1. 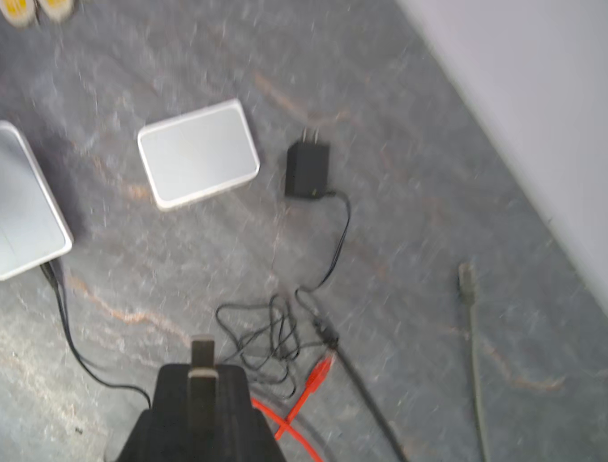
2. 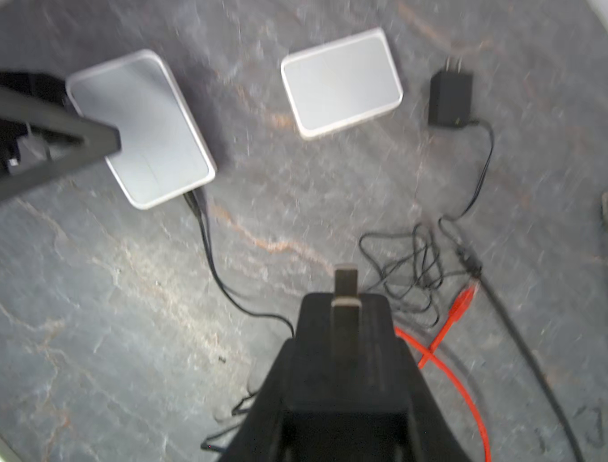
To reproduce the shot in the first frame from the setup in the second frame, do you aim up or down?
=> Up.
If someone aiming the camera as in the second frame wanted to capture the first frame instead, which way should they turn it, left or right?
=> Right.
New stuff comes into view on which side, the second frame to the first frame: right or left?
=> Right.
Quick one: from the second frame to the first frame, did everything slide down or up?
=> Down.
